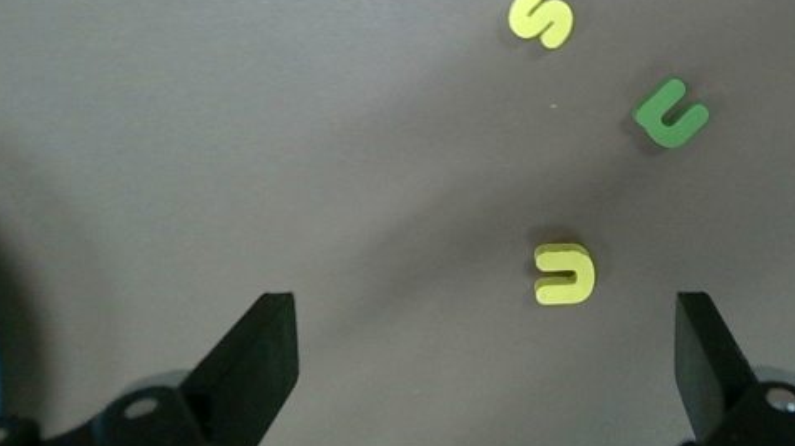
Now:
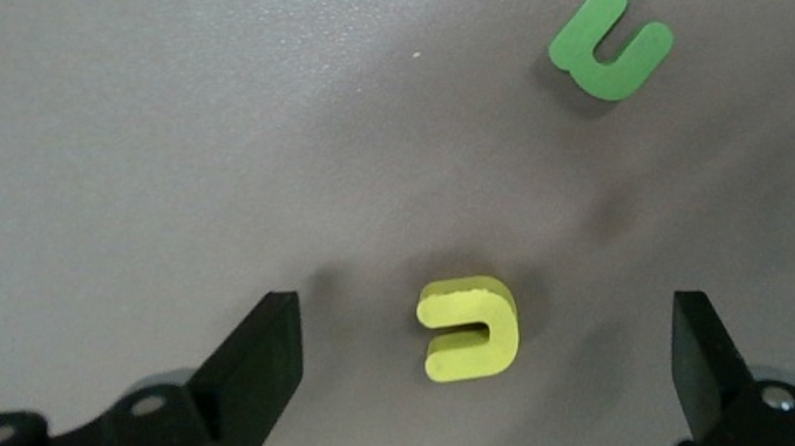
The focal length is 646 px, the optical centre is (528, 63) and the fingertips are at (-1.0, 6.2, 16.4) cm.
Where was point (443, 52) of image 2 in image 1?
[570, 106]
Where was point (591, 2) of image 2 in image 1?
[664, 88]
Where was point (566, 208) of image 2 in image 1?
[631, 207]
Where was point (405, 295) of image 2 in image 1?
[526, 250]
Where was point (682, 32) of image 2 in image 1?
[715, 112]
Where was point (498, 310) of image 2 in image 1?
[584, 264]
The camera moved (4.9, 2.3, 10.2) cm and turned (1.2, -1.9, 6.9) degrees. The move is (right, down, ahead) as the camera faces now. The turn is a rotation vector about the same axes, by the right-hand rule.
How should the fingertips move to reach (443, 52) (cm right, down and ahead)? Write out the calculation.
In image 1: (570, 106)
Lens distortion: small
With the camera's turn undone = (570, 106) rotated by (-1.2, 1.9, -6.9) degrees = (597, 113)
Disparity in x = 597 - 443 = 154 px
Pixels from centre = 597 - 528 = 69 px
Depth = (focal length * move right - pixels from centre * move ahead) / disparity = (646 * 4.9 - 69 * 10.2) / 154 = (3165.4 - 703.8) / 154 = 2461.6 / 154 = 16.0 cm
Right of the camera = (x - centre x) * depth / focal length = (443 - 528) * 16.0 / 646 = -2.1 cm
Down from the camera = (y - centre y) * depth / focal length = (52 - 63) * 16.0 / 646 = -0.3 cm
Offset = (right, down, depth) - fingertips = (-2.1, -0.3, 16.0) - (-1.0, 6.2, 16.4) = (-1.1, -6.5, -0.4) cm
Is that point where the fingertips would close? no
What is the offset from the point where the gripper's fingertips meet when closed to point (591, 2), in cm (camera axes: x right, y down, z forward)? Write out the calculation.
In image 1: (664, 88)
Lens distortion: small
With the camera's turn undone = (664, 88) rotated by (-1.2, 1.9, -6.9) degrees = (689, 84)
Disparity in x = 689 - 591 = 98 px
Pixels from centre = 689 - 528 = 161 px
Depth = (focal length * move right - pixels from centre * move ahead) / disparity = (646 * 4.9 - 161 * 10.2) / 98 = (3165.4 - 1642.2) / 98 = 1523.2 / 98 = 15.5 cm
Right of the camera = (x - centre x) * depth / focal length = (591 - 528) * 15.5 / 646 = 1.5 cm
Down from the camera = (y - centre y) * depth / focal length = (2 - 63) * 15.5 / 646 = -1.5 cm
Offset = (right, down, depth) - fingertips = (1.5, -1.5, 15.5) - (-1.0, 6.2, 16.4) = (2.5, -7.7, -0.9) cm
Is that point where the fingertips would close? no
